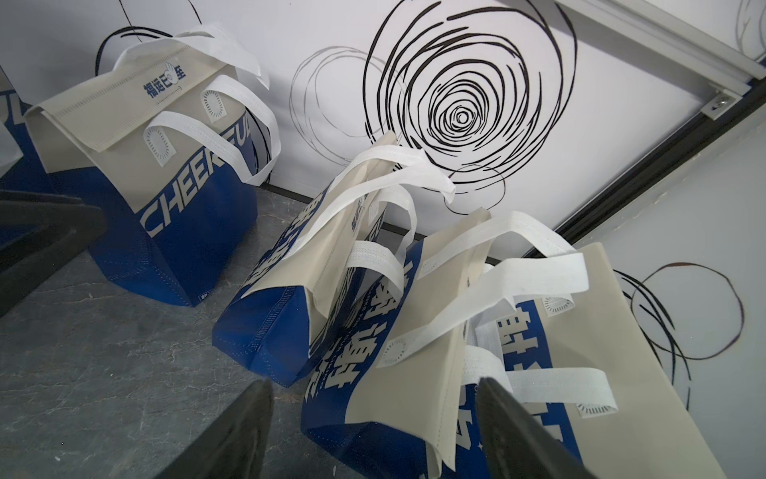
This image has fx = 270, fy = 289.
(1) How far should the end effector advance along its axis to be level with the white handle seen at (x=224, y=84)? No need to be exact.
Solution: About 10 in.
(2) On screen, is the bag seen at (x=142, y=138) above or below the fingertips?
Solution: The bag seen at (x=142, y=138) appears above the fingertips in the picture.
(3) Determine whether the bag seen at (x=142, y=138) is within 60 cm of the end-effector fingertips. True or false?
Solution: true
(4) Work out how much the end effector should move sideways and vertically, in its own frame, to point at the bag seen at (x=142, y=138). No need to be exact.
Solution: Go 8 in left and 2 in up.
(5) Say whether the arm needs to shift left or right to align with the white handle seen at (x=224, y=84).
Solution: Left, I think.
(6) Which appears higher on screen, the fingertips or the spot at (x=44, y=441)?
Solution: The fingertips are higher in the image.
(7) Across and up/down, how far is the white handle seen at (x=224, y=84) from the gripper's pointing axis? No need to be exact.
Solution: You'd move 7 in left and 4 in up.
